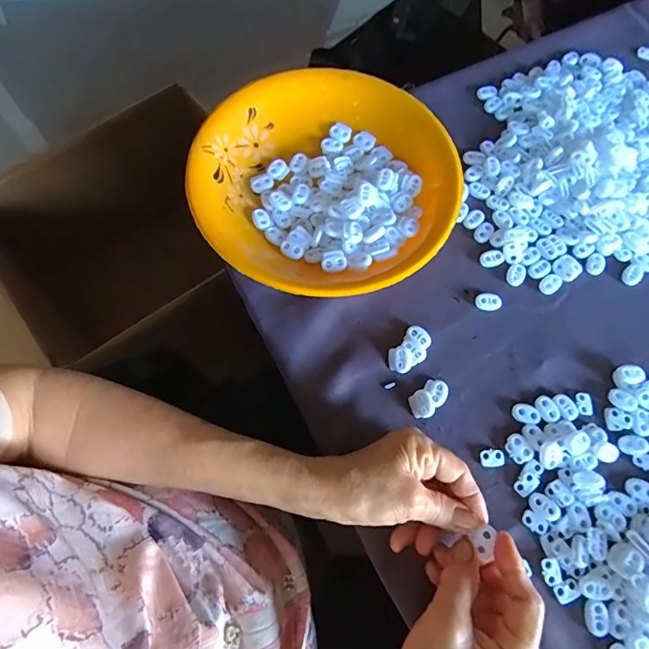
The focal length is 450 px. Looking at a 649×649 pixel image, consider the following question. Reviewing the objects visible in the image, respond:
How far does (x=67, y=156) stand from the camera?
31.63 inches

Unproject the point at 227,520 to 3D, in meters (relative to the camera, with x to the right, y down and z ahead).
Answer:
(-0.072, 0.144, 0.334)

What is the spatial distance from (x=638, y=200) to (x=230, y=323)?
1.692 feet

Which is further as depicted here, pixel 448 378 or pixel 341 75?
pixel 341 75

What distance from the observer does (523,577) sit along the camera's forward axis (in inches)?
11.00

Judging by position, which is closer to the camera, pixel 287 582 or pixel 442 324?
pixel 287 582

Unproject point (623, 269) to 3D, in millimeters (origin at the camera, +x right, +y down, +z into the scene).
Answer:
(283, -52, 423)

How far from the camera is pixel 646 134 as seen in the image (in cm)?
47.1

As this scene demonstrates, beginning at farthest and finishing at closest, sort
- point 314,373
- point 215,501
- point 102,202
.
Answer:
1. point 102,202
2. point 314,373
3. point 215,501

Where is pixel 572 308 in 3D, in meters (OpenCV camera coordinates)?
(0.227, -0.015, 0.410)

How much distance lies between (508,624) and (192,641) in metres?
0.182

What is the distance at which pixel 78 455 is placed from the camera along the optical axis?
0.977ft

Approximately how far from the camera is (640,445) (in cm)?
36.3

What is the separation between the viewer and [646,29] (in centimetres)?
53.9

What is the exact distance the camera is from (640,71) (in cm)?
51.7

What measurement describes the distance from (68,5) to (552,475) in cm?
245.6

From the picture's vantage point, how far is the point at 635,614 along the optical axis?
0.322m

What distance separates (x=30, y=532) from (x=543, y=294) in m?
0.414

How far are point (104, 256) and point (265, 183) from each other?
0.881m

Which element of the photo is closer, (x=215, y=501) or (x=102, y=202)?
(x=215, y=501)

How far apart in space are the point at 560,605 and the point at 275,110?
1.615 ft

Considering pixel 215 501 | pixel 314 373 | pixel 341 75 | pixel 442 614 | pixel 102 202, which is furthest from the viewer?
pixel 102 202

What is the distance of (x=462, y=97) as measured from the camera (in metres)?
0.505
